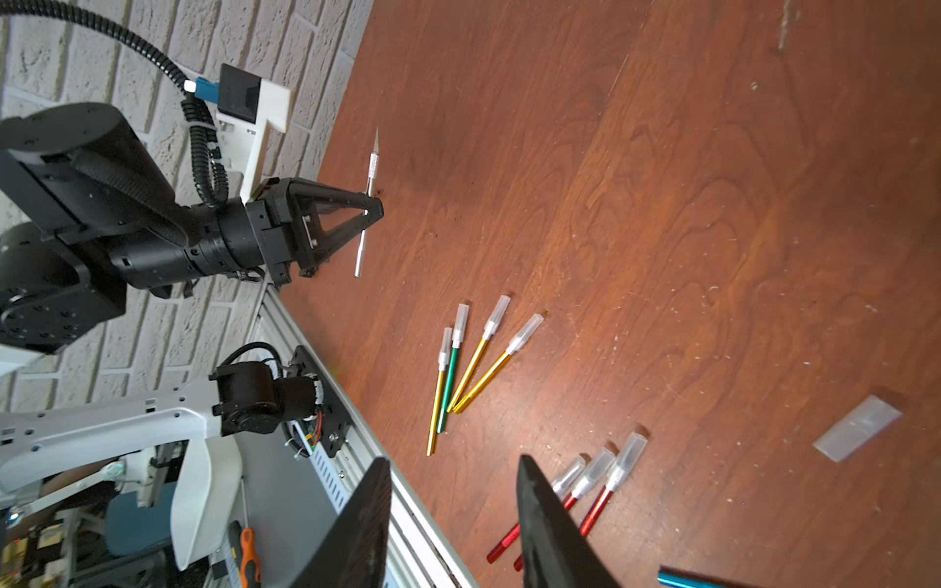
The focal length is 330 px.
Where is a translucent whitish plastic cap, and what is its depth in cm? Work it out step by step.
Position in the image: (521, 337)
Endpoints: (507, 353), (540, 315)
Size in pixels = sqrt((540 - 507)**2 + (353 - 315)**2) = 50 px
Real size ~ 4.9 cm
Depth = focal length * real size / size in pixels = 330 * 4.9 / 50 = 32.3 cm
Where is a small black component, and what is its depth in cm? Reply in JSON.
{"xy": [239, 84], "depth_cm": 24.5}
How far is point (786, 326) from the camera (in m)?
0.214
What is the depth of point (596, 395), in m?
0.283
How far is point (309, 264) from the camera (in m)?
0.306
